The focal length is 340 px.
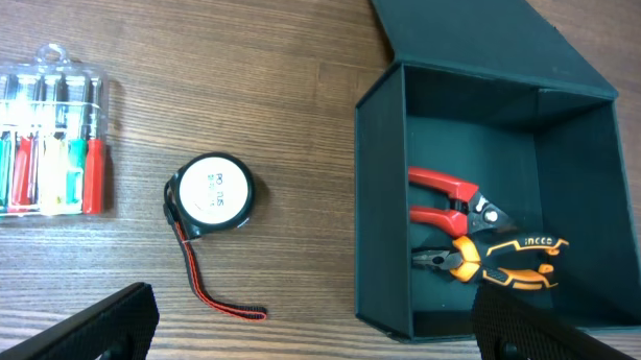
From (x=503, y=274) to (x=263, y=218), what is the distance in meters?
0.207

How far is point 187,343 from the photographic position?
0.234 meters

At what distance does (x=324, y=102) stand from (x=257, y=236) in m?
0.128

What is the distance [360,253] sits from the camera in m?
0.270

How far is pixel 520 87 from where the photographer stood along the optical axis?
26.0cm

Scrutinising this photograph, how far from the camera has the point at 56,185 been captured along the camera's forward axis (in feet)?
0.713

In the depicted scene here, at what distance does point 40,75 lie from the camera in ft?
0.771

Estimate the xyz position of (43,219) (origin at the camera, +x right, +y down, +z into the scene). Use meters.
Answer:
(-0.188, 0.027, 0.226)

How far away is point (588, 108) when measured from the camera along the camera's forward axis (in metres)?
0.289

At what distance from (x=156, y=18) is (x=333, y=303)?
27.1 centimetres

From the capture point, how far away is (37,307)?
216mm

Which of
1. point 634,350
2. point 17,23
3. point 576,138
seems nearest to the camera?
point 17,23

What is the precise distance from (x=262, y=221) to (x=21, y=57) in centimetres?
21.2

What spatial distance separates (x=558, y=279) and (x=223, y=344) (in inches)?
11.78

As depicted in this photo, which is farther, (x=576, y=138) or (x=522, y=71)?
(x=576, y=138)

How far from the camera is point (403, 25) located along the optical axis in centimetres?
25.7

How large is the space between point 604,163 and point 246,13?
32.8 cm

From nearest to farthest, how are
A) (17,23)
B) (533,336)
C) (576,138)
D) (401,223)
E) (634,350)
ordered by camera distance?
(533,336) < (401,223) < (17,23) < (576,138) < (634,350)

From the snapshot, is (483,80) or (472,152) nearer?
(483,80)

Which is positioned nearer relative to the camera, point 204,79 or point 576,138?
point 204,79

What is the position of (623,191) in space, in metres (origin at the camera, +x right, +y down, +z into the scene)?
(0.236, 0.009, 0.263)

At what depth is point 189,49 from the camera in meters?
0.276

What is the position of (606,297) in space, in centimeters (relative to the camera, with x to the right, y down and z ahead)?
(22.9, 9.5, 27.1)
